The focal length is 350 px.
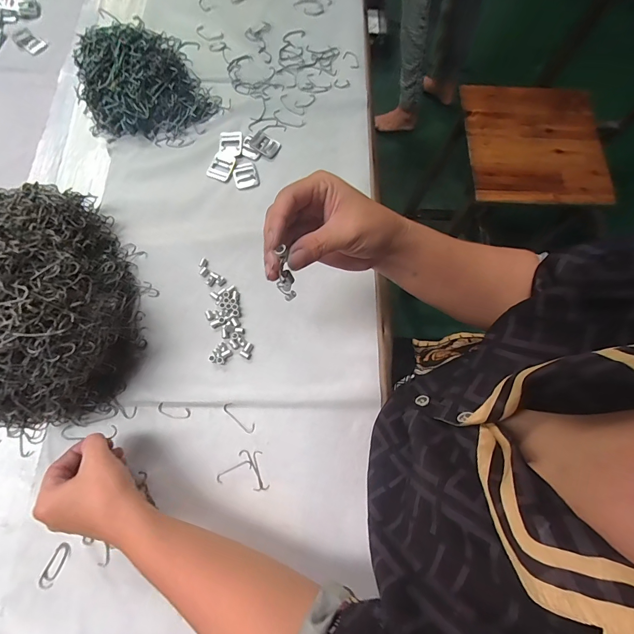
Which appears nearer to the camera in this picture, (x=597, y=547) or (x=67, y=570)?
(x=597, y=547)

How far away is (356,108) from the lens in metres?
0.553

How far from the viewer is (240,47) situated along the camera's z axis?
57.6 cm

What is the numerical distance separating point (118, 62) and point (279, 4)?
0.960 feet

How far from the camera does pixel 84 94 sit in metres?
0.506

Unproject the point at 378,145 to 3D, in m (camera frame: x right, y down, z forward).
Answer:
(0.241, -0.668, 1.366)

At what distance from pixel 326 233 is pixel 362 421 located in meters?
0.254

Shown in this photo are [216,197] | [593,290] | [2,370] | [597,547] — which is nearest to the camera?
[597,547]

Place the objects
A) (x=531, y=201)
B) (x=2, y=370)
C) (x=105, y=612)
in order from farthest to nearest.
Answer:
(x=531, y=201)
(x=105, y=612)
(x=2, y=370)

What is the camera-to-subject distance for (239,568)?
31.0 cm

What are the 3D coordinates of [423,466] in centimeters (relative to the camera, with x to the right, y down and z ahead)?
(8.4, 11.8, 27.5)

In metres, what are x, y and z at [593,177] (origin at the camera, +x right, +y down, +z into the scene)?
(0.606, -0.306, 0.760)

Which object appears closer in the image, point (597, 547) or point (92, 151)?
point (597, 547)

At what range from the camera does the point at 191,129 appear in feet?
1.738

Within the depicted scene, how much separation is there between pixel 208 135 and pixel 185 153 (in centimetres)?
4.4

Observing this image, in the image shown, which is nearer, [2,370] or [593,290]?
[593,290]

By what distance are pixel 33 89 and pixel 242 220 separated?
0.409m

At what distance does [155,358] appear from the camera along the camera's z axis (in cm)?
43.7

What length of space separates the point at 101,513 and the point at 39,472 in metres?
0.166

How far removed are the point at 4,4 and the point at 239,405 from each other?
2.505 ft

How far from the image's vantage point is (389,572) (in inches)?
9.51

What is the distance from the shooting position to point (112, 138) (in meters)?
0.525

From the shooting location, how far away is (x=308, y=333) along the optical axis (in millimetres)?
448
